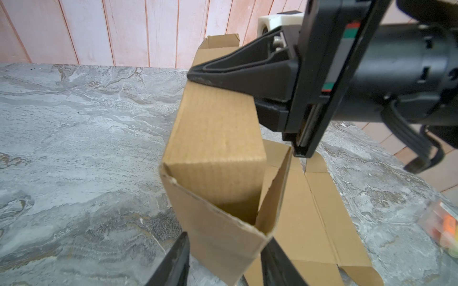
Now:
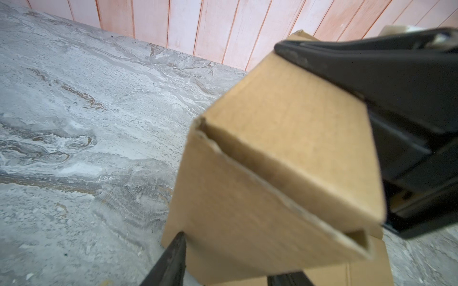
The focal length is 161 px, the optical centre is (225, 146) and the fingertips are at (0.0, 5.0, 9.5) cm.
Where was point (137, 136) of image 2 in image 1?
[80, 176]
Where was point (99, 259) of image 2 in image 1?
out of view
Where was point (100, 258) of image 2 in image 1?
out of view
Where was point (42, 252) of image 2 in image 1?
out of view
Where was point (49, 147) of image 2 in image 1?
out of view
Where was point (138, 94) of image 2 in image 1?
[65, 130]
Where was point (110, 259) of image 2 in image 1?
out of view
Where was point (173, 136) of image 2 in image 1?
[122, 161]
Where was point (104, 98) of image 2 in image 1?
[22, 149]
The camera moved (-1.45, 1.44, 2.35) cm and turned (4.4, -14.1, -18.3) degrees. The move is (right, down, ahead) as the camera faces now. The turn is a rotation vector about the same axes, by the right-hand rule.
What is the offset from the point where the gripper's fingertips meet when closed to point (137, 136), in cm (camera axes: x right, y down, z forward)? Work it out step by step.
Match in image 1: (80, 176)
Lens distortion: small, but non-square pixels can throw off triangulation
Depth by eye ~ 21.3 cm
Right of the camera = (x - centre x) * depth / focal length = (137 - 225) * 21.3 / 161 = -11.6 cm
Down from the camera = (y - centre y) * depth / focal length = (136 - 146) * 21.3 / 161 = -1.3 cm
From the fingertips = (right, down, depth) - fingertips = (-11.6, -1.3, 21.3) - (0.0, 5.0, 9.5) = (-11.6, -6.3, 11.8) cm
Would closing now pinch that exact spot? no
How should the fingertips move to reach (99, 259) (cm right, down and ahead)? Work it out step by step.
Match in image 1: out of view, so can't triangulate
Depth by eye ~ 13.2 cm
Right of the camera ~ -10.3 cm
Down from the camera ~ 8.7 cm
From the fingertips = (right, down, depth) - fingertips = (-10.3, 8.7, 13.2) - (0.0, 5.0, 9.5) = (-10.3, 3.7, 3.7) cm
Would closing now pinch that exact spot? no
